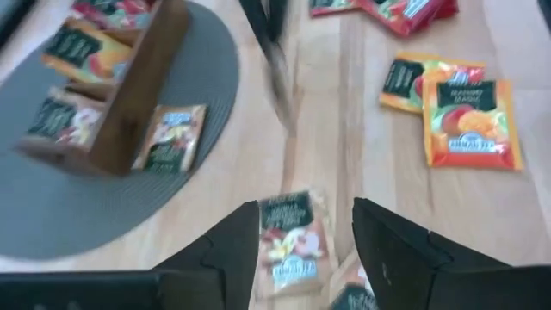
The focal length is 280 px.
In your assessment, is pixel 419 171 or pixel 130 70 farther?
pixel 130 70

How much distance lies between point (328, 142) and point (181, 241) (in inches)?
6.18

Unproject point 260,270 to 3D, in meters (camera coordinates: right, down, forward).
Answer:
(-0.014, 0.092, 0.227)

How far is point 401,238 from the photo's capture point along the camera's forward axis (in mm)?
71

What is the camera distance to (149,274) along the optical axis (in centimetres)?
3.5

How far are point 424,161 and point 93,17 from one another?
378mm

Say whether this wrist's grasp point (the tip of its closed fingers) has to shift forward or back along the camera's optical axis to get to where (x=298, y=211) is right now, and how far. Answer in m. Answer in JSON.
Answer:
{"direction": "forward", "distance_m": 0.118}

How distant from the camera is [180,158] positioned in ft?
0.88

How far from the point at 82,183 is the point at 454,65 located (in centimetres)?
38.7

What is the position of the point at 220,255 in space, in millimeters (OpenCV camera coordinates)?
(-13, 22, 63)

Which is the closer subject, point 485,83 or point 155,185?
point 485,83

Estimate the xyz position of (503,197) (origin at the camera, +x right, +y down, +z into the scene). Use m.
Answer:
(0.163, 0.028, 0.199)

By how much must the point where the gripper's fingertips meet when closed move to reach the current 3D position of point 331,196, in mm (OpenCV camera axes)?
(33, 12, 119)

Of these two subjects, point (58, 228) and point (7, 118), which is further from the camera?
point (7, 118)

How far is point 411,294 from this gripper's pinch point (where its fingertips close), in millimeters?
50

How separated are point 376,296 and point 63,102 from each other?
0.33m

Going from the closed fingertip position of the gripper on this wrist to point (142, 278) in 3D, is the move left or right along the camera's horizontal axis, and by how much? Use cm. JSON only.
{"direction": "left", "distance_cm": 2.7}

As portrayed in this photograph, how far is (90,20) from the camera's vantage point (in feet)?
1.03

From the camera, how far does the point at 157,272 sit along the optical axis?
0.117 ft

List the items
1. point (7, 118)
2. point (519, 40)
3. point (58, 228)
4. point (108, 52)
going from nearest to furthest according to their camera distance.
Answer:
1. point (519, 40)
2. point (58, 228)
3. point (108, 52)
4. point (7, 118)

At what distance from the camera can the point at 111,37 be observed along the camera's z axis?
0.32m

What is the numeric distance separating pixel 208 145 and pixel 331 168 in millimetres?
121

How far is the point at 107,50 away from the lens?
1.024ft

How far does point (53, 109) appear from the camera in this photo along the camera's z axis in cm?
27.6

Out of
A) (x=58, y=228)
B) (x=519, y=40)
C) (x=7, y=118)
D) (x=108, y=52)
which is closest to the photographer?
(x=519, y=40)

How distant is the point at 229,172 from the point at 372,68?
0.17 m

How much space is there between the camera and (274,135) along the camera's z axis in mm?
265
